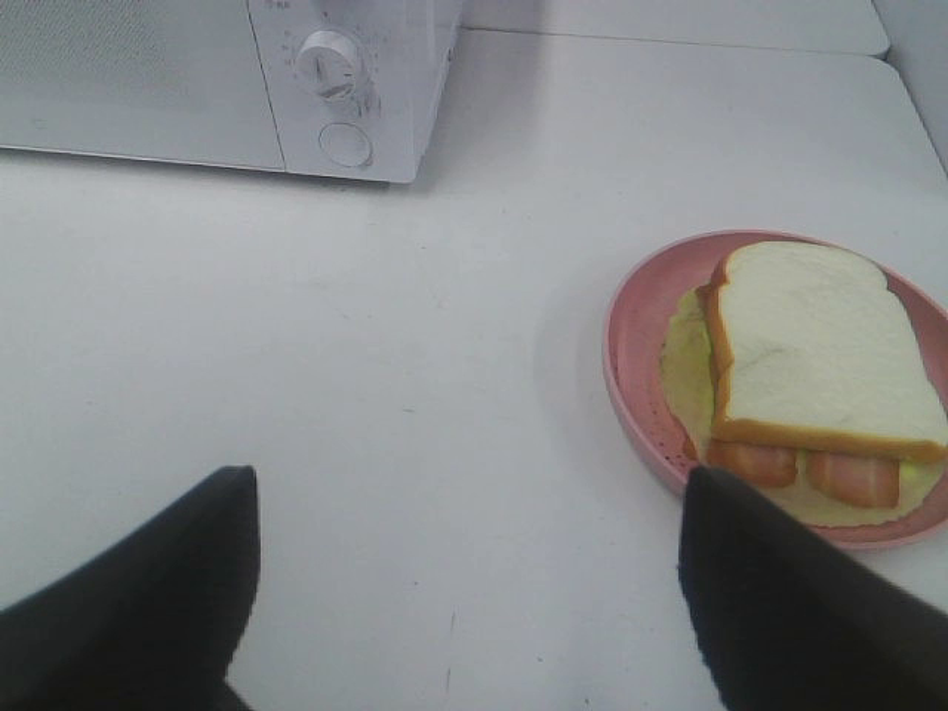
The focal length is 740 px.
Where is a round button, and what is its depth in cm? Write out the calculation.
Position in the image: (344, 141)
Endpoints: (320, 145), (371, 145)
Size in the image = 371 - 320 = 51 px
Physical size ~ 3.5 cm
Depth = focal length * physical size / size in the image = 740 * 3.5 / 51 = 50.8 cm
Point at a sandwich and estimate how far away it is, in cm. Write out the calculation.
Position in the image: (794, 378)
Endpoints: (744, 248), (851, 523)
Size in the image = sqrt((851 - 744)**2 + (523 - 248)**2) = 295 px
Physical size ~ 15.9 cm
Depth = focal length * physical size / size in the image = 740 * 15.9 / 295 = 39.9 cm
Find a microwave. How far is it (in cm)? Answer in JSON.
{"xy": [304, 88], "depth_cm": 47.1}
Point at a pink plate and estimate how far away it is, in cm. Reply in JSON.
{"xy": [646, 296], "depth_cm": 45.4}
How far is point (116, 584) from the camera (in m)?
0.080
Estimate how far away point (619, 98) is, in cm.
62.5
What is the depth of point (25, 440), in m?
0.407
